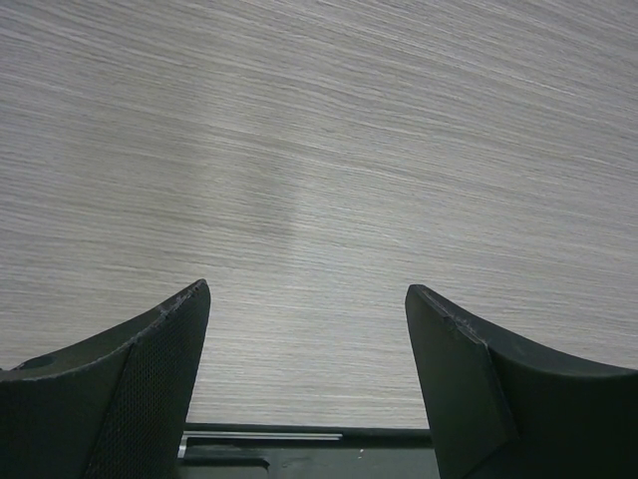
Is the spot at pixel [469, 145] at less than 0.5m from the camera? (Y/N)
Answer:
Y
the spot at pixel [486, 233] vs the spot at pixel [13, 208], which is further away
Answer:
The spot at pixel [486, 233]
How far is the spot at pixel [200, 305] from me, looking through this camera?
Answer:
0.134m
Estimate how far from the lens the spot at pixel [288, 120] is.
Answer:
0.293m
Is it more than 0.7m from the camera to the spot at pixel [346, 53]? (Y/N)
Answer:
N
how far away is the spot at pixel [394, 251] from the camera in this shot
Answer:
0.331m
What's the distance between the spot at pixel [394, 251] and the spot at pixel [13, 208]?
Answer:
0.278m
